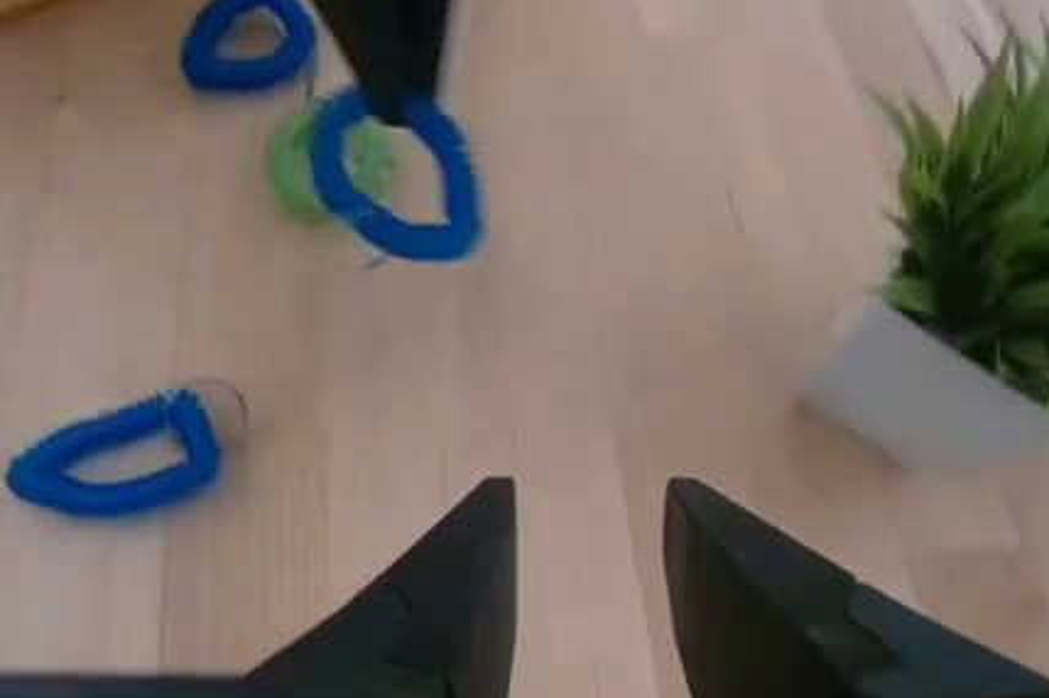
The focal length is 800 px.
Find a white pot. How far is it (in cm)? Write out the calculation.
Position in the image: (898, 388)
Edges: (837, 347), (1010, 458)
Span in the image = sqrt((1010 - 837)^2 + (458 - 347)^2) = 206 px
True span: about 6.0 cm
Distance = focal length * true span / span in the image = 800 * 6.0 / 206 = 23.3 cm
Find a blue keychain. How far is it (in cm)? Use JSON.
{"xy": [170, 412], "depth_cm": 23.8}
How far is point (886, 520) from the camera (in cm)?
27.0
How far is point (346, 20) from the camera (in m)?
0.197
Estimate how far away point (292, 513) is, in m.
0.239
